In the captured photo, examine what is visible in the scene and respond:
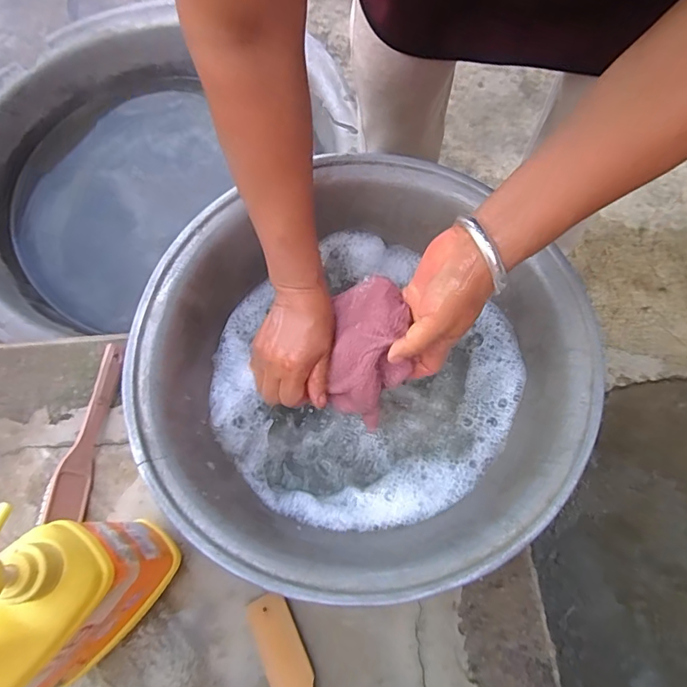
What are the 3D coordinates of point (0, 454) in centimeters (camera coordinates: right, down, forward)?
(-37.2, 12.2, 50.5)

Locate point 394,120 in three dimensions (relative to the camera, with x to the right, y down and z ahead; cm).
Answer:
(6.8, -28.9, 59.4)

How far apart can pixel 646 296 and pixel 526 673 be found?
79.4 cm

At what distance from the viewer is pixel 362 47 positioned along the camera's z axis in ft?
1.743

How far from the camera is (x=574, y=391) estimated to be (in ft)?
1.267

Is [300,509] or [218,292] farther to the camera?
[218,292]

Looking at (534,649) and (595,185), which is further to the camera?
(534,649)

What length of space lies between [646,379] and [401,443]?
669 mm

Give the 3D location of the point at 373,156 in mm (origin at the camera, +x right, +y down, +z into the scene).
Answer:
(33, -194, 476)

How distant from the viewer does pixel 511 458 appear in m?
0.409

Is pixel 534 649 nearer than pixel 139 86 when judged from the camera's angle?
Yes

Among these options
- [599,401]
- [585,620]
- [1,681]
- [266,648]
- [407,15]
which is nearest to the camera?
[1,681]

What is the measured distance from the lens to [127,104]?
1.054 meters

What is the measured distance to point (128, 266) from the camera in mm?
979

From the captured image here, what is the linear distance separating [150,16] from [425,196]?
881 mm

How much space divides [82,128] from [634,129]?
1123 mm

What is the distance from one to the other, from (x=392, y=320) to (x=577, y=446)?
185 mm

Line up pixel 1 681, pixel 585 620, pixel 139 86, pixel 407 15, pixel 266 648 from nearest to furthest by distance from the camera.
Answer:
pixel 1 681 < pixel 266 648 < pixel 407 15 < pixel 585 620 < pixel 139 86

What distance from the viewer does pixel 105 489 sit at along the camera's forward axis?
493 mm

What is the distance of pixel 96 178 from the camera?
1.027 metres

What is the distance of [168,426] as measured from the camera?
0.393 meters

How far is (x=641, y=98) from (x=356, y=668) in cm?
51.7

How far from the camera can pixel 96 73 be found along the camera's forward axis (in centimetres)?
101.1
